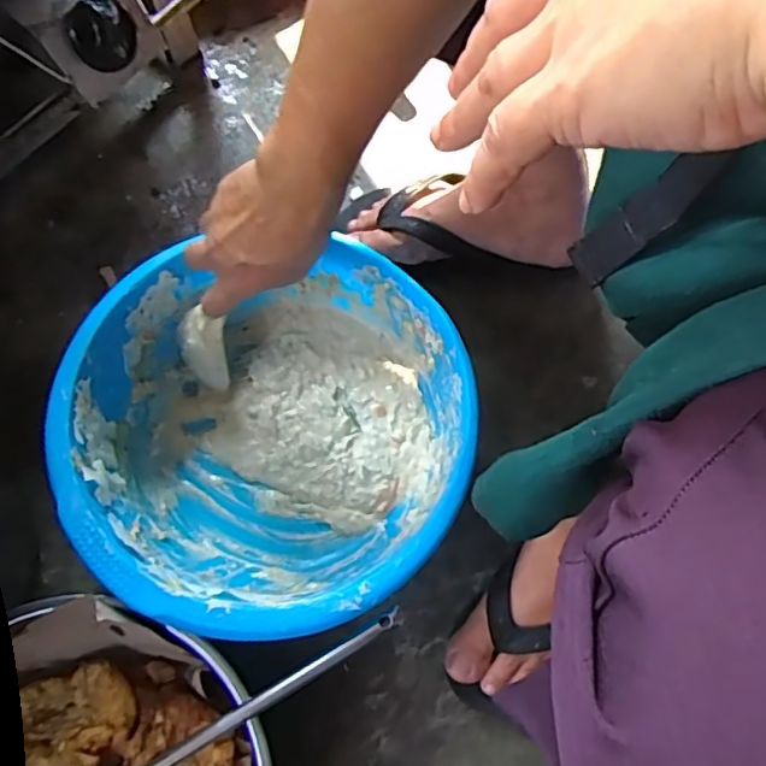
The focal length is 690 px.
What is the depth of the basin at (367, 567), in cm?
52.0
